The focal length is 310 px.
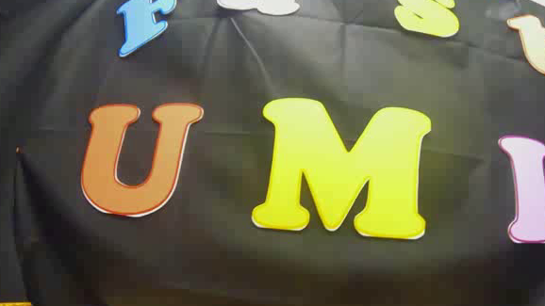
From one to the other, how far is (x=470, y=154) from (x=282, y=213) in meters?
0.462

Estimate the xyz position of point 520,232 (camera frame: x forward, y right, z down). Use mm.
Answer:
(525, 594, 182)

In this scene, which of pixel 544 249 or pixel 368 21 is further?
pixel 368 21

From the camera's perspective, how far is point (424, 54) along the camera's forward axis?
70.4 centimetres

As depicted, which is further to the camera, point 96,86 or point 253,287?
point 96,86

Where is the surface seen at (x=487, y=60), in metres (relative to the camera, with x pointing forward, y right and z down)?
(0.691, 0.601, -0.351)

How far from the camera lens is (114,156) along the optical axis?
66.7 centimetres

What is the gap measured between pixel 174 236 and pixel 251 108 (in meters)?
0.356

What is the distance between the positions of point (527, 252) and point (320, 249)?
1.776 ft

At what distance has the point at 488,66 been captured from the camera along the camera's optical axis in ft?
2.245

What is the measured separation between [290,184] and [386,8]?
0.653 m

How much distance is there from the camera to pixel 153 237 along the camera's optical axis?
614mm

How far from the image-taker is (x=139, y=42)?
75.1cm

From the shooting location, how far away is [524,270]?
507mm

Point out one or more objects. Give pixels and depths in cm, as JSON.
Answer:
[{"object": "black cloth wall", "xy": [303, 281], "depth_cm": 55.6}]

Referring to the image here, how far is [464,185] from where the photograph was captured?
0.574 meters

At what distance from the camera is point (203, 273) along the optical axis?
1.919 feet
